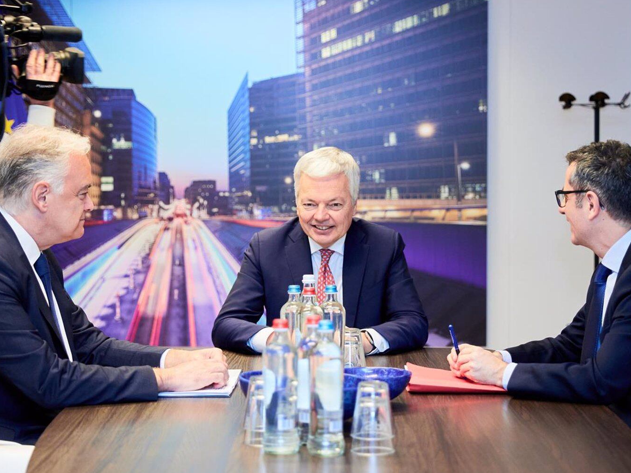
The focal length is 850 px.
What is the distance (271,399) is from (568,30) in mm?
4049

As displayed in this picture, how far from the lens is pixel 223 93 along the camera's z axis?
5.13m

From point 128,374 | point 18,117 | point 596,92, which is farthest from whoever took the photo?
point 596,92

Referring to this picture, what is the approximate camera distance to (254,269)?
3030 mm

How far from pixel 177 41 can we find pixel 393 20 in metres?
1.29

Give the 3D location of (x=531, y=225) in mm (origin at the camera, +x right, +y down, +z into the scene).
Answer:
(1280, -67, 5043)

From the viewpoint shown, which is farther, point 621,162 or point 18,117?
point 18,117

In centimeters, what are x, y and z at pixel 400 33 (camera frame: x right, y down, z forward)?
(51, -121, 507)

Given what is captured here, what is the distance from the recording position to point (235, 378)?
2248 millimetres

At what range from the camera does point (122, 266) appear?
5.17m

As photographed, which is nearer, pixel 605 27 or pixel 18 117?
pixel 18 117

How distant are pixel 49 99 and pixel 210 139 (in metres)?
1.67

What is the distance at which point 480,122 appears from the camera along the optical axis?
16.4 ft

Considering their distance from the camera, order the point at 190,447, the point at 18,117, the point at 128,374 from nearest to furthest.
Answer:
the point at 190,447
the point at 128,374
the point at 18,117

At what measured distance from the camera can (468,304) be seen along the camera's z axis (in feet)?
16.6

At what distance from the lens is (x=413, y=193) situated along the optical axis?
16.7 feet

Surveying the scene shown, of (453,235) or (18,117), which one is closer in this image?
(18,117)

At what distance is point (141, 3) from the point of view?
506cm

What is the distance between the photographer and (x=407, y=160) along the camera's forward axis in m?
5.09

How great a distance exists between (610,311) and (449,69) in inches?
121

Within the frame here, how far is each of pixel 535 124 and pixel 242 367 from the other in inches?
124

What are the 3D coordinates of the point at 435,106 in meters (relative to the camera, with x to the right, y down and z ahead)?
(0.71, -0.77, 5.04)

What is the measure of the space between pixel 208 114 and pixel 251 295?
2.40 meters
